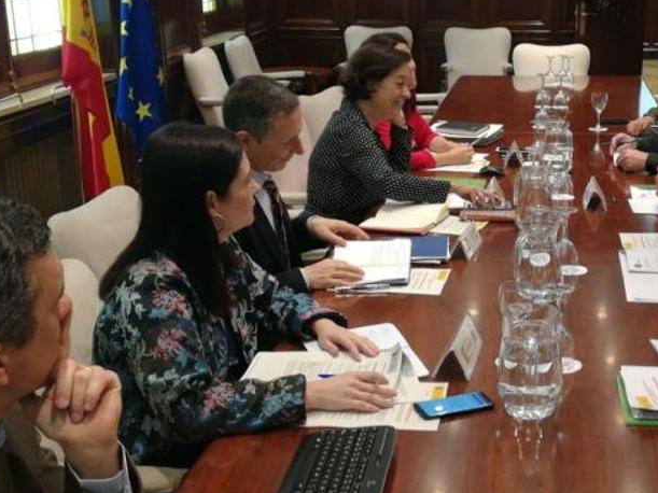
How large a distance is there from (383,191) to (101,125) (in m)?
1.70

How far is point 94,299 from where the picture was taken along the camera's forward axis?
2.14 meters

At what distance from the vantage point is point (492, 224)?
292cm

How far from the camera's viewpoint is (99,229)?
242 centimetres

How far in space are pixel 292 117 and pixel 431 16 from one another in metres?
5.40

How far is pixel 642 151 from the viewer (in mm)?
4029

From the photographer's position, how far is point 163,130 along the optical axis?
1.93 meters

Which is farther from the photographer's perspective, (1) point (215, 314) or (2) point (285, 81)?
(2) point (285, 81)

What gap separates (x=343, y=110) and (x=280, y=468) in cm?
202

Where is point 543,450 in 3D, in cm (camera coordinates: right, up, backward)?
(33, -32, -154)

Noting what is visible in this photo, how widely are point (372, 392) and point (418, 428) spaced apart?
0.11 meters

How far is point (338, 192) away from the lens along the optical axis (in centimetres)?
335

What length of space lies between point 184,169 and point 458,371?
610mm

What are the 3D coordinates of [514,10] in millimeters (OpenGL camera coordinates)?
(1424, 1827, -7699)

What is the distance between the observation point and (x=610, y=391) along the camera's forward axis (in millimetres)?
1743

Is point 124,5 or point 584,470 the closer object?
point 584,470

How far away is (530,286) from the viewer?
216 centimetres

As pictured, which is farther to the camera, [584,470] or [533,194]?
[533,194]

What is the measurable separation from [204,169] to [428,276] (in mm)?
754

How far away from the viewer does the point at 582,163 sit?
12.4 ft

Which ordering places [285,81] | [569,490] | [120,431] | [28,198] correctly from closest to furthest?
[569,490], [120,431], [28,198], [285,81]

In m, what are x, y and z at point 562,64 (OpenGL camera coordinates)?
(1.43, 1.12, -6.08)

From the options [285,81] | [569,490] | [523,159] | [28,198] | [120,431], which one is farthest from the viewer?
[285,81]
